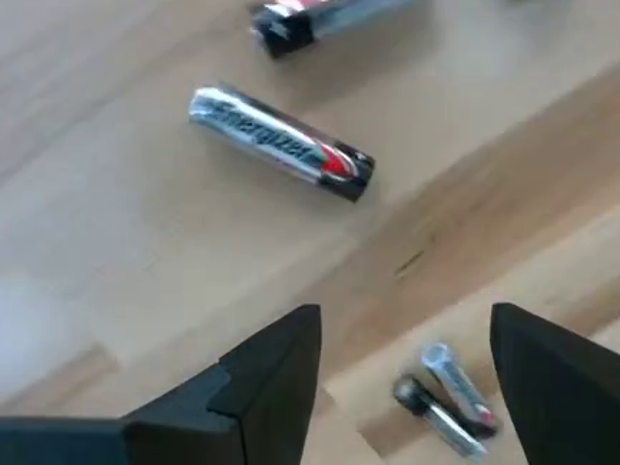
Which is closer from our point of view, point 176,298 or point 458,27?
point 458,27

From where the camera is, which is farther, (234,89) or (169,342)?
(169,342)

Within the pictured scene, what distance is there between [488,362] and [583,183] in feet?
0.242

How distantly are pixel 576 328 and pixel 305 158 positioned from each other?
0.396 ft

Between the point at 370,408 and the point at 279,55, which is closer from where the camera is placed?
the point at 279,55

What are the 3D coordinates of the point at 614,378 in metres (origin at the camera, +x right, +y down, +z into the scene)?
(0.046, 0.022, 0.063)

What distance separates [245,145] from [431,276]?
75mm

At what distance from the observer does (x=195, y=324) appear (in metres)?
0.158

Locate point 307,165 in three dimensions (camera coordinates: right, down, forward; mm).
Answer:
(0, -20, 142)

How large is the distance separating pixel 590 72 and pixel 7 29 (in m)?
0.166

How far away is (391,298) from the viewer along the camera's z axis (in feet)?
0.518

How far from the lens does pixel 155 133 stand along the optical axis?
0.459ft

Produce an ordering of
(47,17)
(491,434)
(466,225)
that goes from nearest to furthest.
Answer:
(47,17), (466,225), (491,434)

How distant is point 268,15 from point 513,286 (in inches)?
4.67

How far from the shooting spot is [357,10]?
5.17 inches

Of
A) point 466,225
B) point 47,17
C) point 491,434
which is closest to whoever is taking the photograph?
point 47,17

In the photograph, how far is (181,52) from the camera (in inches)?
5.26

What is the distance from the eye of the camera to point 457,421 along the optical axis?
0.174 m

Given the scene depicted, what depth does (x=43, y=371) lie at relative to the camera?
0.161 m

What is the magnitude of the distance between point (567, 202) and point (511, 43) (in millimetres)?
57

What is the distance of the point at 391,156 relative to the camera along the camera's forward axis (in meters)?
0.144

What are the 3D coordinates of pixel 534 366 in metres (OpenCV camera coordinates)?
(0.041, 0.024, 0.079)

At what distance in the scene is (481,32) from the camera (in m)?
0.134
